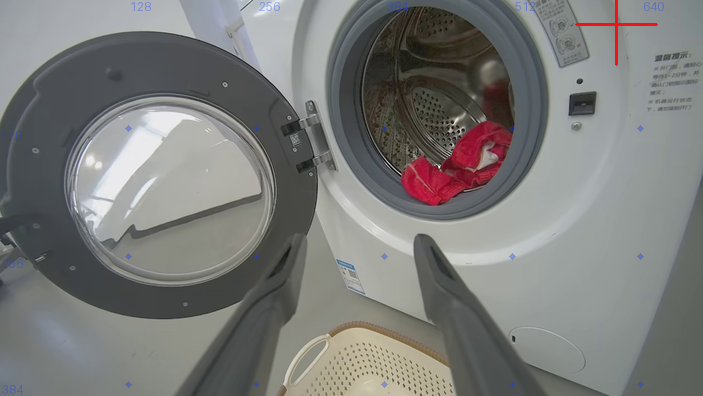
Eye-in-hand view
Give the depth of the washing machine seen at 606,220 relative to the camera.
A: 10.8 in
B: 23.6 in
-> A
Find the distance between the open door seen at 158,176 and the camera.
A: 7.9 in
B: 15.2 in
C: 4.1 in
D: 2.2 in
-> B
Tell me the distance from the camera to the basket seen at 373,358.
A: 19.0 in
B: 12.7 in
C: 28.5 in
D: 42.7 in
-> A
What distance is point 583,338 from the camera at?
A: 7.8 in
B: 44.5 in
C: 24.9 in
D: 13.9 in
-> D
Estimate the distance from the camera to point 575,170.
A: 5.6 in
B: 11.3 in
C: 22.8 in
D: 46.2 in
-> B
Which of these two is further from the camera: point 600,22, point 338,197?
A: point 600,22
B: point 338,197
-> B
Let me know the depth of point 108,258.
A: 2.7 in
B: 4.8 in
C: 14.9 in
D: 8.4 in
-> C
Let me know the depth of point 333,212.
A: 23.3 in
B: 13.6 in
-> A
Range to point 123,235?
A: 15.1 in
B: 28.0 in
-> A
